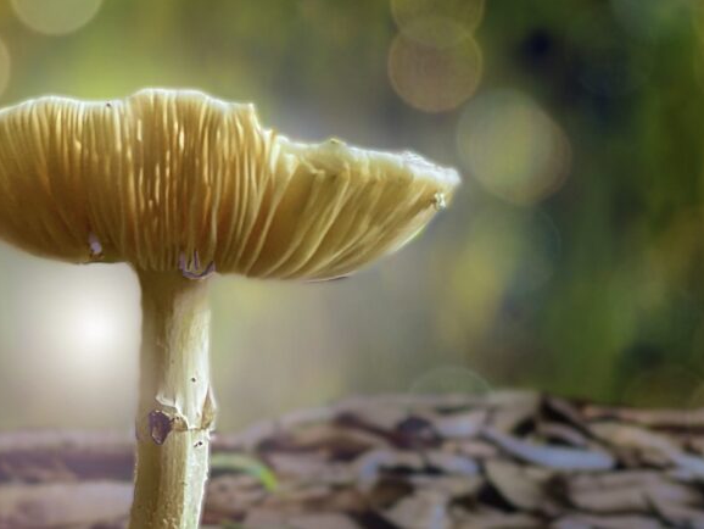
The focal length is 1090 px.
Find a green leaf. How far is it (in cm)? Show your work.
Position in the image: (245, 468)
Edges: (210, 456), (277, 479)
Size in pixels = sqrt((277 - 210)^2 + (479 - 456)^2) = 71 px
Real size: about 1.6 cm
Distance from the camera = focal length * real size / size in pixels = 1090 * 1.6 / 71 = 24.6 cm
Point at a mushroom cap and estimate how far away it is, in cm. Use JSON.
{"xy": [179, 184], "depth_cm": 14.4}
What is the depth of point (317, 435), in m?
0.244
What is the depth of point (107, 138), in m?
0.139
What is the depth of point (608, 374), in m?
0.251
